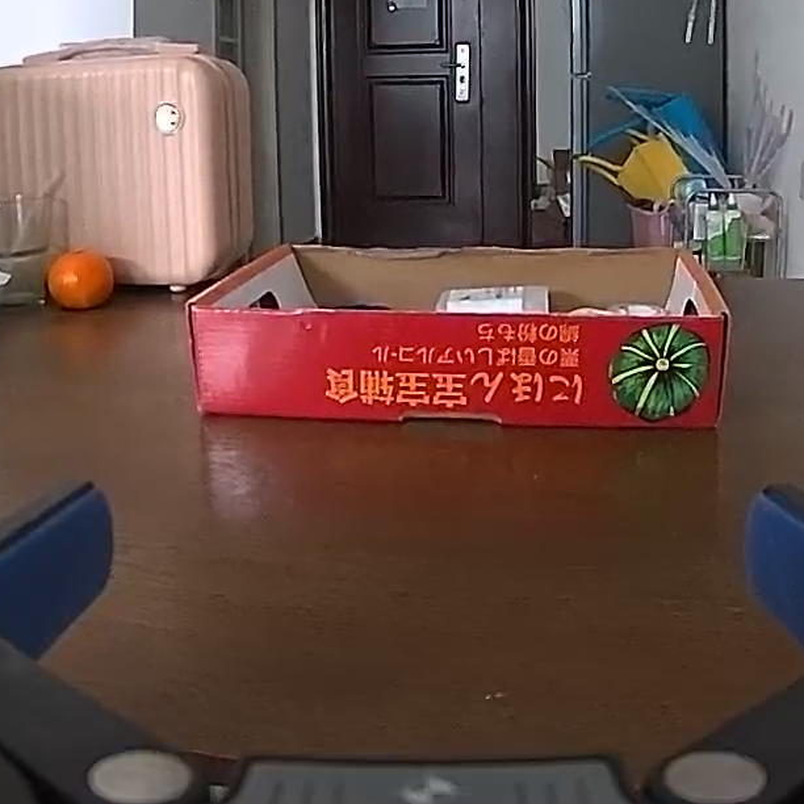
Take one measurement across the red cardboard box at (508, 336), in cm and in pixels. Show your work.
True size ~ 32.1 cm
Edges: (190, 334), (725, 339)
Size in pixels = sqrt((725 - 190)**2 + (339 - 334)**2) = 535 px
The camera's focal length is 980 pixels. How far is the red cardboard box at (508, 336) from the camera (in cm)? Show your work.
Depth = focal length * true size / size in pixels = 980 * 32.1 / 535 = 58.8 cm
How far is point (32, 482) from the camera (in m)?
0.487
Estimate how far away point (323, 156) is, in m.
5.290
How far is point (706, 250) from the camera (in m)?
2.287
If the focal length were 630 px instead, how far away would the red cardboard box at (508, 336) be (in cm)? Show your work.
Depth = focal length * true size / size in pixels = 630 * 32.1 / 535 = 37.8 cm
